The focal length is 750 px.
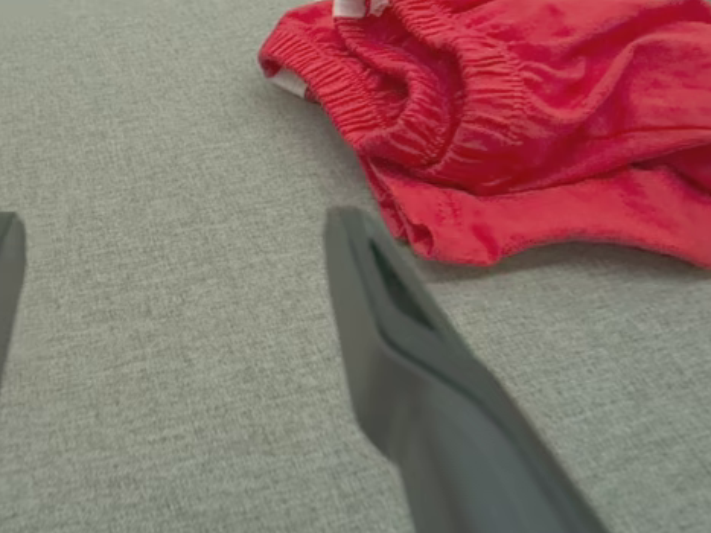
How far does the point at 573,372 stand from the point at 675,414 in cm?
2.5

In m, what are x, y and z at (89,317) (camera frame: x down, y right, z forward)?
(0.016, -0.077, 0.212)

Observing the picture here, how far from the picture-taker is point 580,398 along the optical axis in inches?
8.76

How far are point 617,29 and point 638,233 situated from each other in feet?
0.23

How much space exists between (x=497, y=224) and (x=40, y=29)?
0.787 feet

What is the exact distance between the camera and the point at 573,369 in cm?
22.8

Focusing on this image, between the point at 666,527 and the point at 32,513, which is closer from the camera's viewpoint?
the point at 32,513

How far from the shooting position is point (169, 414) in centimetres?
19.6

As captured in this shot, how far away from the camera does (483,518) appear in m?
0.07

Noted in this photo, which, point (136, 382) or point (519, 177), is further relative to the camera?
point (519, 177)

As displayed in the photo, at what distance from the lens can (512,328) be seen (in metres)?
0.23

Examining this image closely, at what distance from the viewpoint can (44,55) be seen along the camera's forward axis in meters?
0.32

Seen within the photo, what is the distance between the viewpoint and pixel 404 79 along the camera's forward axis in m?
0.26

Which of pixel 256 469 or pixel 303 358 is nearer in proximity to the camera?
pixel 256 469

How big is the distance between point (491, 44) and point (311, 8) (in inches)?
3.52

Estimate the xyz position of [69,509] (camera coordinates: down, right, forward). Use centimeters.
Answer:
(5.9, -6.7, 17.5)

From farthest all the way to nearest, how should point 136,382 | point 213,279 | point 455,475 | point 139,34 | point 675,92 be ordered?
1. point 139,34
2. point 675,92
3. point 213,279
4. point 136,382
5. point 455,475

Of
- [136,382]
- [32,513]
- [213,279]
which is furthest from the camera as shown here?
[213,279]

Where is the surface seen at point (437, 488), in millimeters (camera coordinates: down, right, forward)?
(21, 7, 79)

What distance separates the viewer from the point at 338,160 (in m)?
0.28

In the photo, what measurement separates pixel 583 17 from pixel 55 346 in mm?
197

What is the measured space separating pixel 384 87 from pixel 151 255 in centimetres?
10.3

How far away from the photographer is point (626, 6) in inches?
10.44
